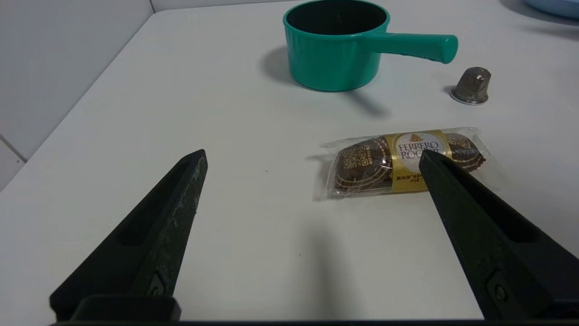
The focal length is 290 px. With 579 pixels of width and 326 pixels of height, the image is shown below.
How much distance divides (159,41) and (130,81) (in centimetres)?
12.4

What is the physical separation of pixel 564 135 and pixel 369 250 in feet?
0.708

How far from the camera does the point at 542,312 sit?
0.210 ft

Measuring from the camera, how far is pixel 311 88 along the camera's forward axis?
32.7 centimetres

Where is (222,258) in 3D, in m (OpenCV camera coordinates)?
(-0.044, 0.061, 0.192)

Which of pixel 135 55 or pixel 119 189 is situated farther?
pixel 135 55

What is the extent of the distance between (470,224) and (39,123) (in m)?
0.368

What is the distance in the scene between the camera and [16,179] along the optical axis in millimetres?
255

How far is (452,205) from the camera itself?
98 millimetres

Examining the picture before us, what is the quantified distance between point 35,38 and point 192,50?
179 millimetres

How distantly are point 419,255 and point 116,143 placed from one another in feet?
0.922

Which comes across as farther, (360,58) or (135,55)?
(135,55)

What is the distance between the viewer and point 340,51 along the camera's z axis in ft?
0.924

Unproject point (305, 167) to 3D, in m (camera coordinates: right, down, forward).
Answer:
(0.014, 0.002, 0.245)

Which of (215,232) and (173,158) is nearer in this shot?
(215,232)

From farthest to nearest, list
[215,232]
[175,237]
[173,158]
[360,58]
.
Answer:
[360,58] → [173,158] → [215,232] → [175,237]

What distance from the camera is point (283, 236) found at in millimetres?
201

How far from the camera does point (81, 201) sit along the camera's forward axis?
23.3 cm

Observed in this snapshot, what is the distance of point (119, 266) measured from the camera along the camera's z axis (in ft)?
0.221

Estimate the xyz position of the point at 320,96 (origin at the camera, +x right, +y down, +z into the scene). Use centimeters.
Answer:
(3.5, -7.4, 31.8)

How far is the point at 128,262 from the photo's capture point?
0.069m

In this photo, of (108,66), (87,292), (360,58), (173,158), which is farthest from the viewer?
(108,66)
